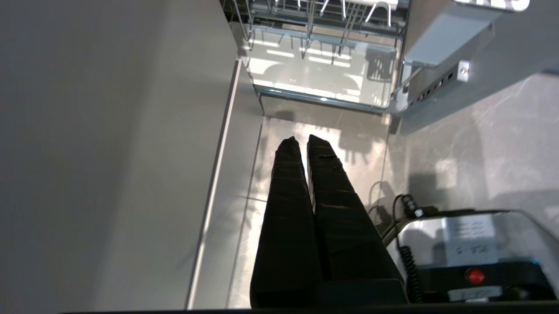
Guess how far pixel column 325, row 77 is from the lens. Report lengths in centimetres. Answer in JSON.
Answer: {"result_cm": 69.4}
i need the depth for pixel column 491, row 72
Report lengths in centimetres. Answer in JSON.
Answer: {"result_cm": 41.2}
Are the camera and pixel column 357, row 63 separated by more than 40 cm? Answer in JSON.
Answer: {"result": true}
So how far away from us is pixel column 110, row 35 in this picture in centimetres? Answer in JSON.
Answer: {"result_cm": 14.7}
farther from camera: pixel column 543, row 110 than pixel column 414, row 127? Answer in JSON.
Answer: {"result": true}
